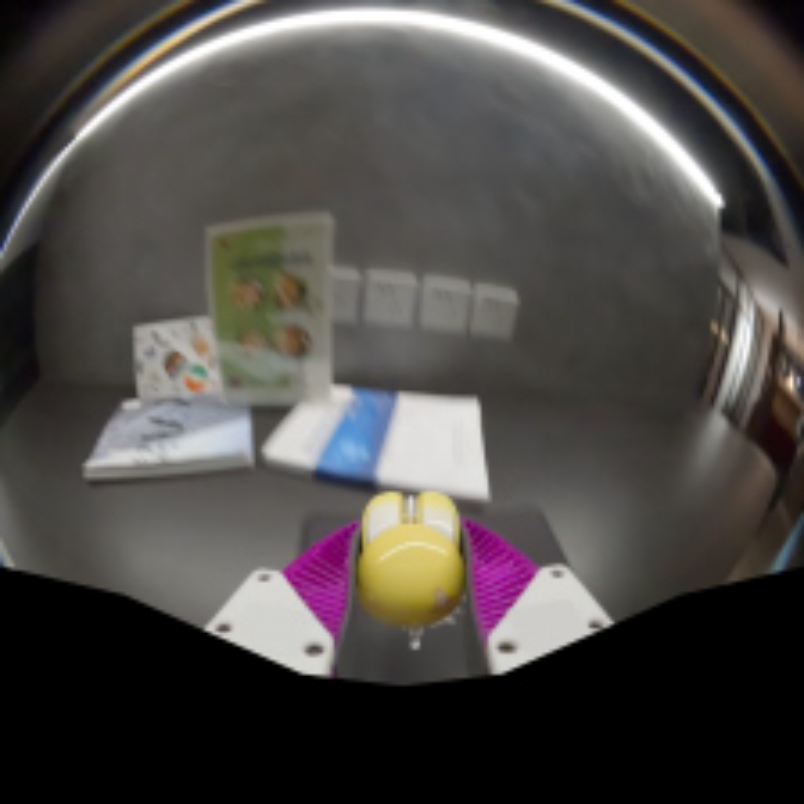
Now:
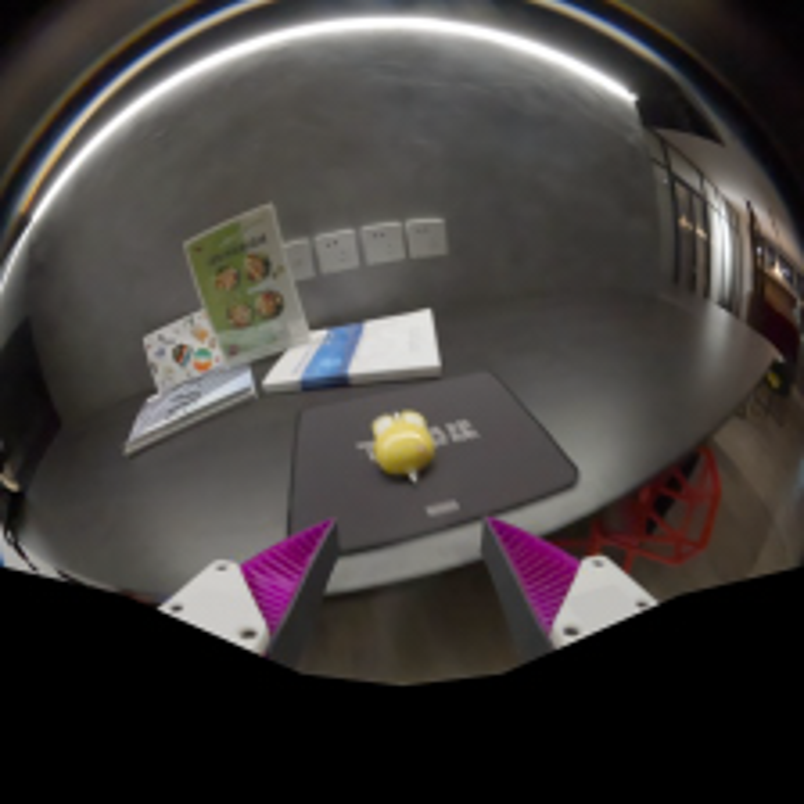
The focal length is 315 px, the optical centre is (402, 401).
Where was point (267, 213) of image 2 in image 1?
[321, 227]
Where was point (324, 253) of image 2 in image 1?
[375, 297]
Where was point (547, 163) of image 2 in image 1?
[633, 260]
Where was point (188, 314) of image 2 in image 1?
[192, 317]
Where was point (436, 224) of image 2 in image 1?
[509, 302]
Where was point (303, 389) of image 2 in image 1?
[314, 478]
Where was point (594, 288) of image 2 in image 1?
[634, 402]
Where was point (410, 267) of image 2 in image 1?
[467, 342]
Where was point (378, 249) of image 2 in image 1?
[437, 311]
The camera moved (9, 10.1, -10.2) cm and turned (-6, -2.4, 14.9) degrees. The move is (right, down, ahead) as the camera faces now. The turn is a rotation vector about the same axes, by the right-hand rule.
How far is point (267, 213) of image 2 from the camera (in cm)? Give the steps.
Same point in image 1: (321, 227)
Lens distortion: too large to triangulate
Estimated depth ≈ 48.6 cm
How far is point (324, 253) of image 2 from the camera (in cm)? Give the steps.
Same point in image 1: (375, 297)
Lens distortion: too large to triangulate
Estimated depth ≈ 62.3 cm
